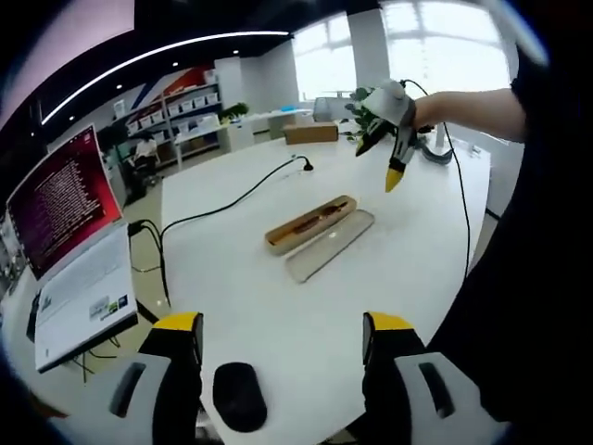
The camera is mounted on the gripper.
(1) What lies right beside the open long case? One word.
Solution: Lid
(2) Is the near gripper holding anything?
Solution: No, its yellow-tipped jaws are open with nothing held between them.
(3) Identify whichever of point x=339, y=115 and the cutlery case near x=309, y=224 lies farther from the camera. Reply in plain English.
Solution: Between point x=339, y=115 and the cutlery case near x=309, y=224, the more distant from the lens is point x=339, y=115.
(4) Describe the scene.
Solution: A white table in a bright office-like room holds a long open case with its clear cover beside it, a black cable and a cardboard-coloured box. A person's arm reaches in from the right with a second yellow-tipped gripper. A screen stands on the left, with shelves and windows in the background.
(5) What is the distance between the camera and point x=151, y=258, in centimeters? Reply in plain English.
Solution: Along the camera's viewing axis, point x=151, y=258 is 154.4 cm out.
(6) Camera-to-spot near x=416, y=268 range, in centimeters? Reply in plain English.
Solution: From the viewpoint of this photo, the spot near x=416, y=268 is 29.2 cm away.
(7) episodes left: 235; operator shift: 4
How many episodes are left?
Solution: 235 episodes
